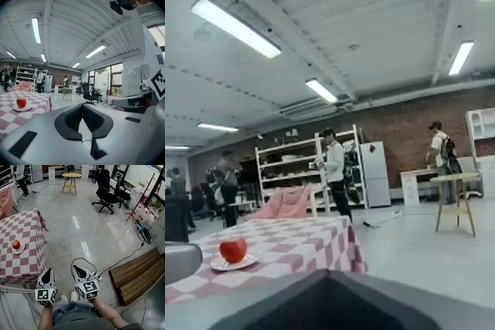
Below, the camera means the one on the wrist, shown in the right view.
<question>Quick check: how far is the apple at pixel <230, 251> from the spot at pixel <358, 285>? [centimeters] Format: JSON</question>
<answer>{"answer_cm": 55.9}</answer>
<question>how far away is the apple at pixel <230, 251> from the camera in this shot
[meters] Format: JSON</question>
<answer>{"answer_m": 0.525}</answer>
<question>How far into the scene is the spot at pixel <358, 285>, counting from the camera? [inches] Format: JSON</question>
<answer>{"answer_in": 3.3}</answer>
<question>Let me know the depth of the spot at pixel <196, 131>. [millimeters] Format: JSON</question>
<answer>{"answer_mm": 5136}</answer>
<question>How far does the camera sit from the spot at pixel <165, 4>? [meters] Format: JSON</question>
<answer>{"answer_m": 1.495}</answer>
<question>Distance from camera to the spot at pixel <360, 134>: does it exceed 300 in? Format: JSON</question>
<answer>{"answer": false}</answer>
